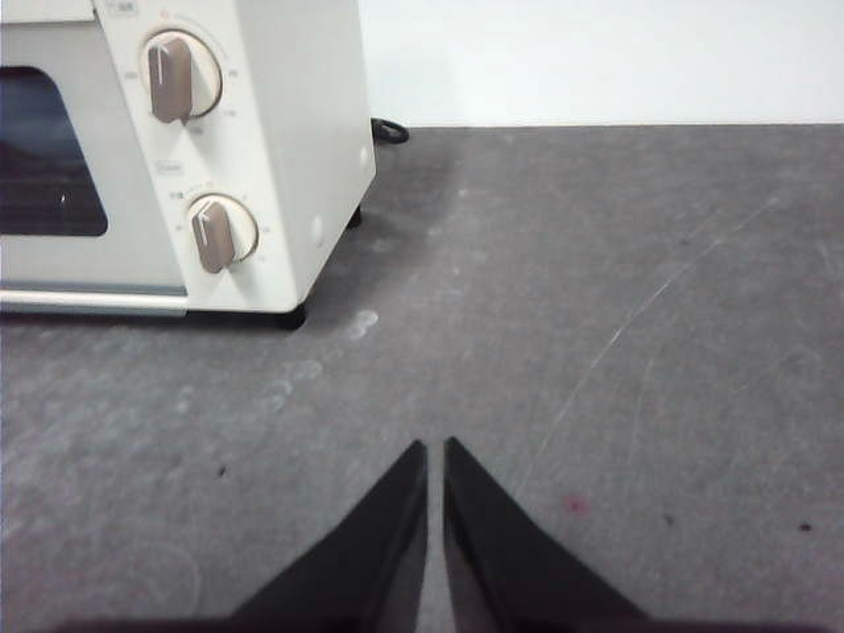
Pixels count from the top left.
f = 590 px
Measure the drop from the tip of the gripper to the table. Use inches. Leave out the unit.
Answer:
4.6
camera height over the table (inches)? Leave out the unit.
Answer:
8.3
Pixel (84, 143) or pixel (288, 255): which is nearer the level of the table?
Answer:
pixel (288, 255)
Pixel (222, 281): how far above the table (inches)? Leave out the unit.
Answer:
1.9
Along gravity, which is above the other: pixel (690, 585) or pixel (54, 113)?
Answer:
pixel (54, 113)
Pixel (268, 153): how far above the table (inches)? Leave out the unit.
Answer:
4.6
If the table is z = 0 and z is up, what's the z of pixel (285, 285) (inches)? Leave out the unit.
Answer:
1.8
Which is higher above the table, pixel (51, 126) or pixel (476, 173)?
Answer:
pixel (51, 126)
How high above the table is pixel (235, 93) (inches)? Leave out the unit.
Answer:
5.7
